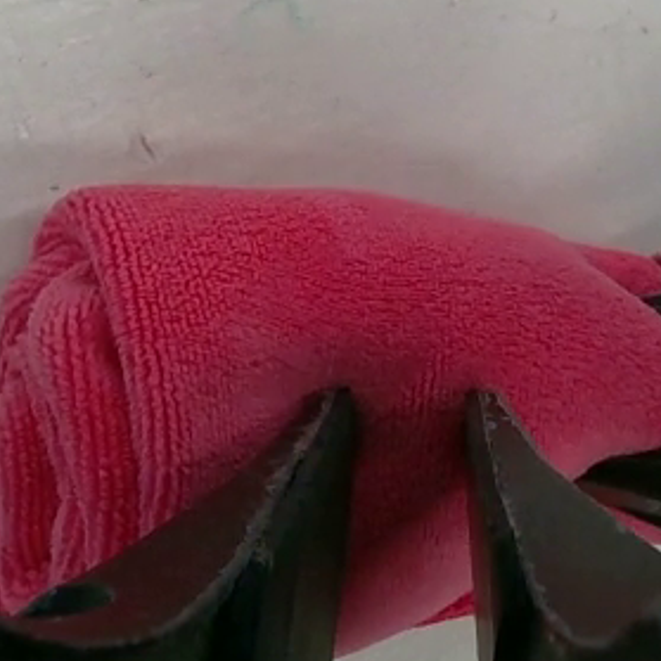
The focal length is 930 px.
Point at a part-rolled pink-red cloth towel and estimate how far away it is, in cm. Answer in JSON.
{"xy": [174, 323], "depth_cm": 12.6}
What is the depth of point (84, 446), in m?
0.122
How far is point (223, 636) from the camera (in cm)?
6.9
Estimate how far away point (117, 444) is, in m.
0.123
